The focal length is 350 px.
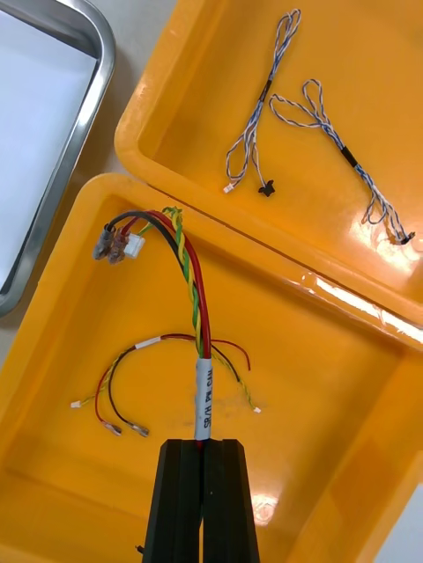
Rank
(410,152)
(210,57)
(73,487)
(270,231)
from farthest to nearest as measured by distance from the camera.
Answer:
(73,487), (410,152), (210,57), (270,231)

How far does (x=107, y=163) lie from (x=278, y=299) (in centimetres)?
19.1

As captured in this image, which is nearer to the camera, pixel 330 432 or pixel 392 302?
pixel 392 302

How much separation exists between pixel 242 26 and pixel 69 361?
1.061 ft

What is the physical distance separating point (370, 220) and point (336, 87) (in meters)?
0.119

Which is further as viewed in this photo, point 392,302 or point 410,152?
point 410,152

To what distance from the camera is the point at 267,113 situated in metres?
0.295

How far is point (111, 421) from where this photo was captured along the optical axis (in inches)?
12.68

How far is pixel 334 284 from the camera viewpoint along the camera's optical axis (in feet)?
0.839

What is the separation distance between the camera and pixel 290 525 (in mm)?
356

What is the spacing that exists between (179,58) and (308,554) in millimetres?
445

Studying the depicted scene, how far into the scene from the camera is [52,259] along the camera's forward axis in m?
0.236

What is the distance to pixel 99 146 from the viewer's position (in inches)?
11.49

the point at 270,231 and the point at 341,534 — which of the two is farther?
the point at 341,534

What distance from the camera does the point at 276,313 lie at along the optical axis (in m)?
0.321

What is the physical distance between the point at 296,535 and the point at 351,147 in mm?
389

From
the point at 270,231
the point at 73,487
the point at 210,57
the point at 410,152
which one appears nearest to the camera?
the point at 270,231

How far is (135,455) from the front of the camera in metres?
0.330

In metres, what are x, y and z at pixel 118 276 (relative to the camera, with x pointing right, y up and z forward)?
(-0.075, 0.004, 0.306)

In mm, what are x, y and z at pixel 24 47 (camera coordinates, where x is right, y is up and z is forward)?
(-142, 185, 272)

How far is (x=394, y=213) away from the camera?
12.13 inches

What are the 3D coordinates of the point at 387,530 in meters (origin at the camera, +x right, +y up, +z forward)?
(0.152, -0.208, 0.286)

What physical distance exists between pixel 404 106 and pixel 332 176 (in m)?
0.088
